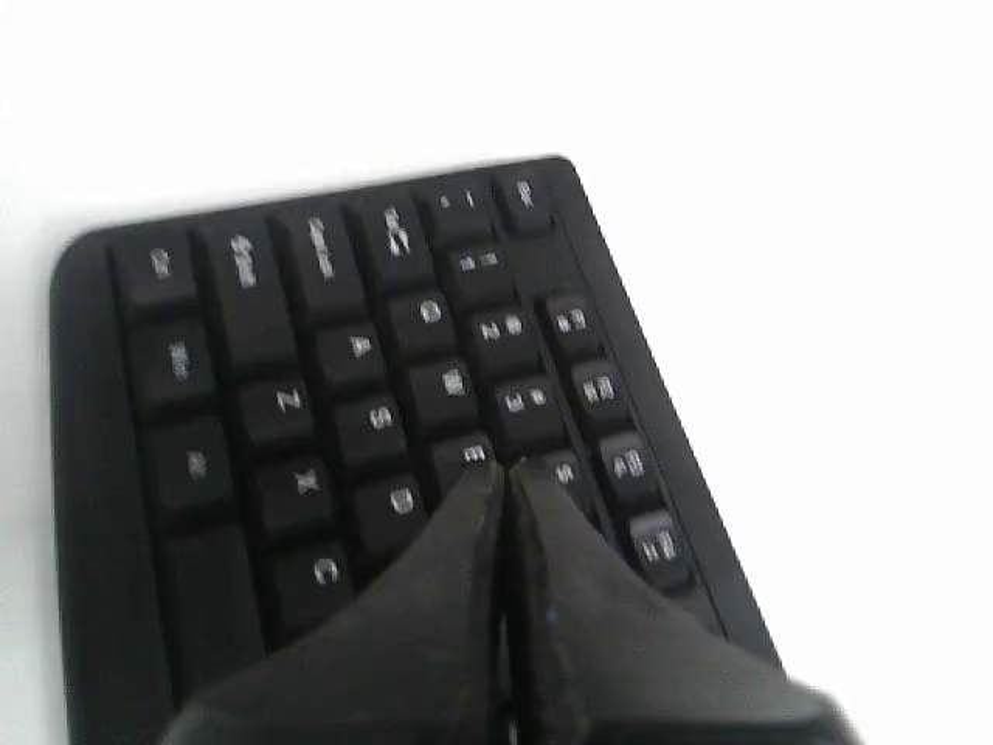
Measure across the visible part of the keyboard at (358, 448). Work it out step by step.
True size ≈ 14.2 cm
Edge pixels: (55, 488), (672, 408)
Size in the image = √((672 - 55)² + (488 - 408)²) = 622 px
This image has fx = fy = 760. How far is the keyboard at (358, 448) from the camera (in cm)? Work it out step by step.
Depth = focal length × true size / size in the image = 760 × 14.2 / 622 = 17.4 cm
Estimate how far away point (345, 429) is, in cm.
17.4
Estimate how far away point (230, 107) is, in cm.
22.5
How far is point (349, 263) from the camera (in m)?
0.192
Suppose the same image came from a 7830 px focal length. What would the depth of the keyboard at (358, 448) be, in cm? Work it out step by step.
Depth = focal length × true size / size in the image = 7830 × 14.2 / 622 = 178.8 cm
